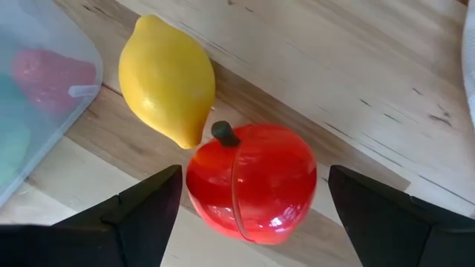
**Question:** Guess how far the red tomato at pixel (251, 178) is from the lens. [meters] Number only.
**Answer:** 0.092

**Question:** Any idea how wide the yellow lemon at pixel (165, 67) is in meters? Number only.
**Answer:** 0.044

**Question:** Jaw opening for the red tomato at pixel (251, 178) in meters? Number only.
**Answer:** 0.055

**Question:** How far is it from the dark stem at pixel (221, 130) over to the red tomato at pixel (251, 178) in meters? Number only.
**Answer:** 0.023

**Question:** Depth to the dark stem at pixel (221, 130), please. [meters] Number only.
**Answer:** 0.098

